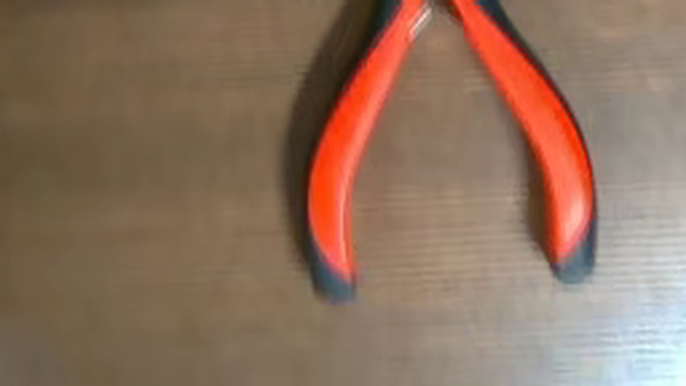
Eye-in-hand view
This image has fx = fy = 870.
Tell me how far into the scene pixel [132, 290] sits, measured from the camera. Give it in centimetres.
22 centimetres
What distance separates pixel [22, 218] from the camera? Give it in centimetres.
22 centimetres
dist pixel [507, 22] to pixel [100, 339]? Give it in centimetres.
13 centimetres
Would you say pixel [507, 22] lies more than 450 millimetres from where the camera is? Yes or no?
No
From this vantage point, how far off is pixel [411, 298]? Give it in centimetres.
22 centimetres
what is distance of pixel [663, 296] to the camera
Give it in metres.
0.22 metres
